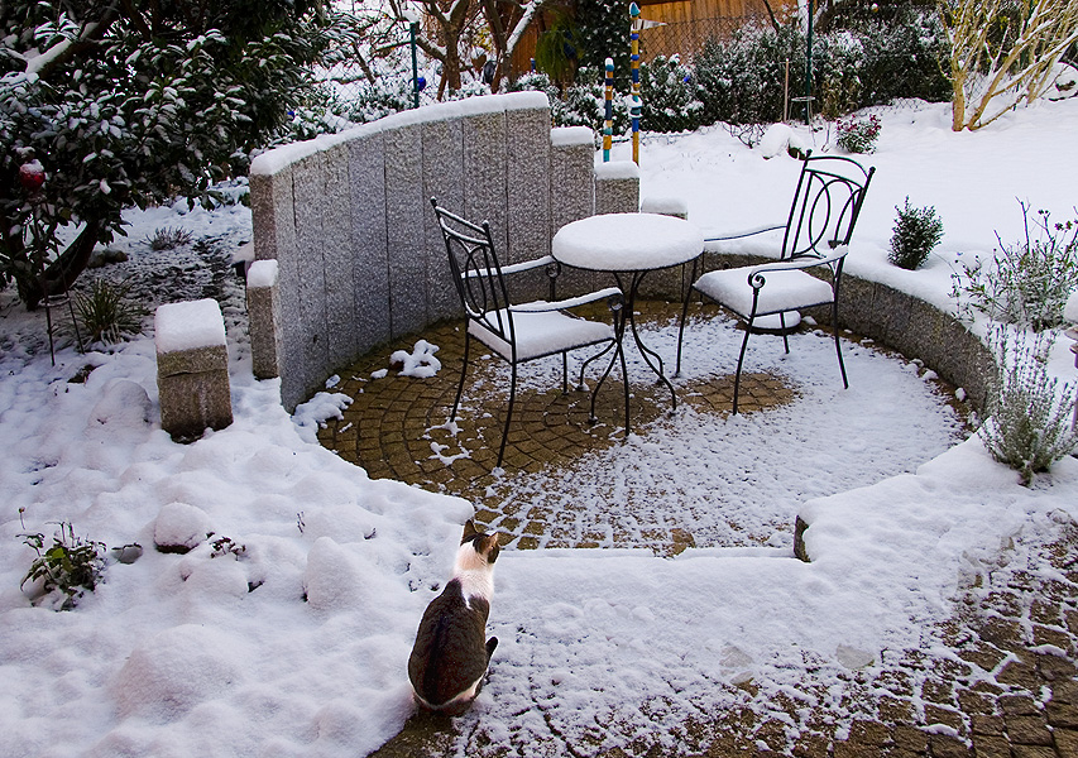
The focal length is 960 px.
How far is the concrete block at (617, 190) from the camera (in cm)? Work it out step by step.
Edges: (616, 160), (616, 213)
True span: about 33.6 cm
Apparent span = 213 - 160 = 53 px
Distance from the camera = focal length * true span / apparent span = 960 * 33.6 / 53 = 608.6 cm
